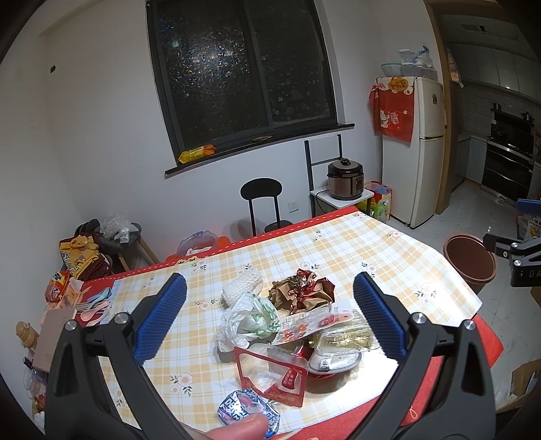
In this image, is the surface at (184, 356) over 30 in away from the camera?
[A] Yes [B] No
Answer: [B] No
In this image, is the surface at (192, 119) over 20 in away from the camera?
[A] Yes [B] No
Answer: [A] Yes
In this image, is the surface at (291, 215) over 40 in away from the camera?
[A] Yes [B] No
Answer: [A] Yes
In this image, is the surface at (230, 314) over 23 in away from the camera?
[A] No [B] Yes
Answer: [A] No
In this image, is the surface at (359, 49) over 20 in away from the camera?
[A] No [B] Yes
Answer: [B] Yes
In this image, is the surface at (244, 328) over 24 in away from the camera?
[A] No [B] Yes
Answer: [A] No
